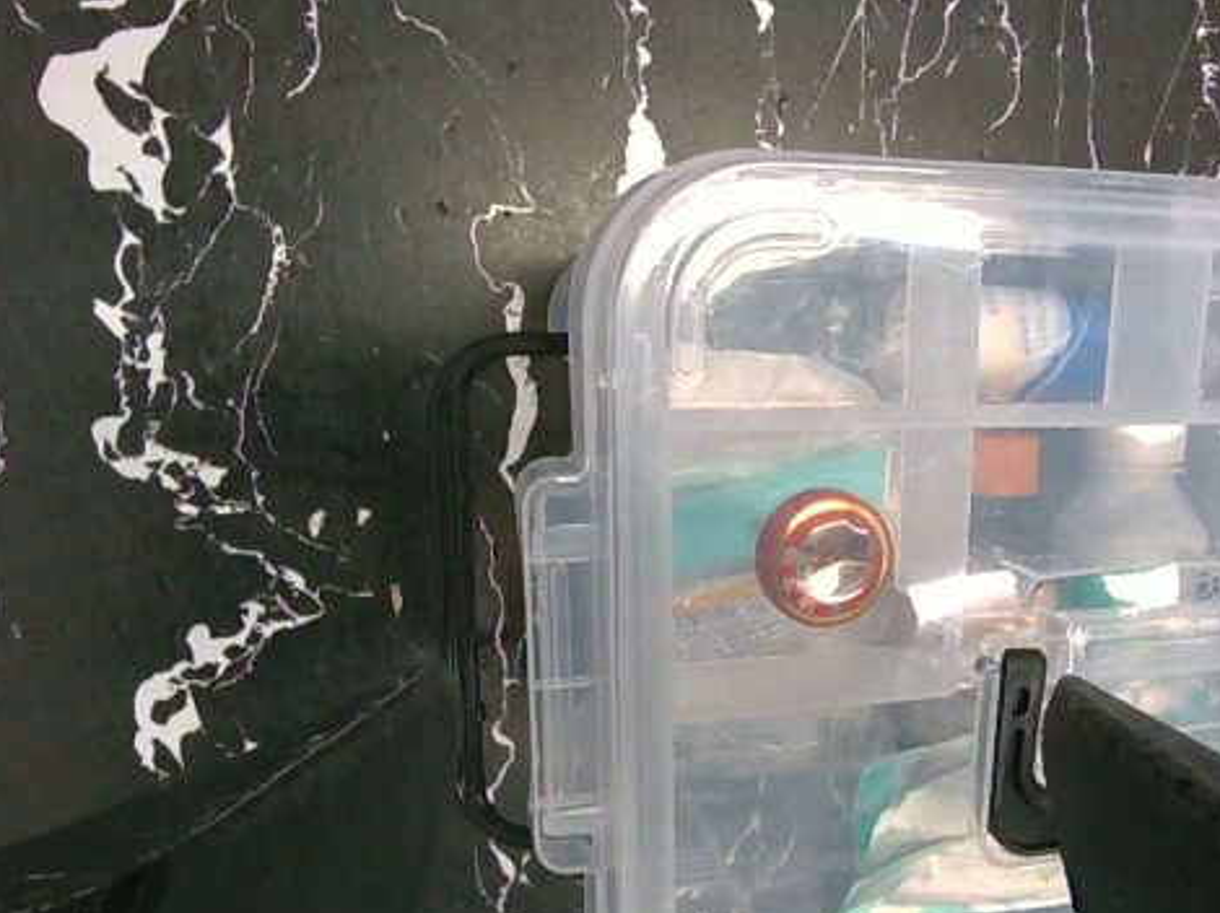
In Hebrew reading order, which of the black handle @ (1018, 753) or the copper-coloured round cap @ (824, 556) would be read last? the copper-coloured round cap
If this image were projected onto a thin screen and watched from behind the screen, would the black handle @ (1018, 753) appear to the right or left of the copper-coloured round cap @ (824, 556)? left
